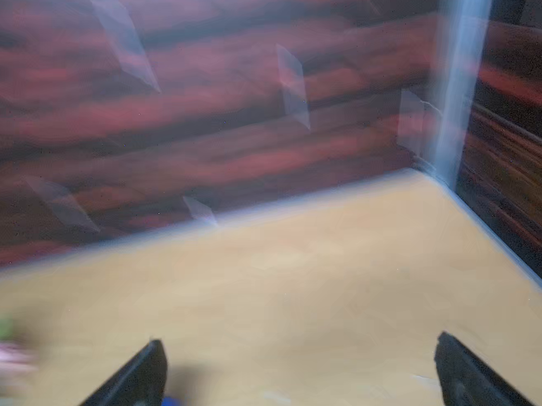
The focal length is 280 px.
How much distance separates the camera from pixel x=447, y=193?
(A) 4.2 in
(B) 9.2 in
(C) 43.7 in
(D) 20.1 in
D

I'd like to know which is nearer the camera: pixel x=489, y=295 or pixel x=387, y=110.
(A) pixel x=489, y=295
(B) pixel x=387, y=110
A

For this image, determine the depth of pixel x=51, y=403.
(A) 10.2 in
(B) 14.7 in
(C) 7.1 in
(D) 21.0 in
B

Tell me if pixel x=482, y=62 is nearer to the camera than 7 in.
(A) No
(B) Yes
A

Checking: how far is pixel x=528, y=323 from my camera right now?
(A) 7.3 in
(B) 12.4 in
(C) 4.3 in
B

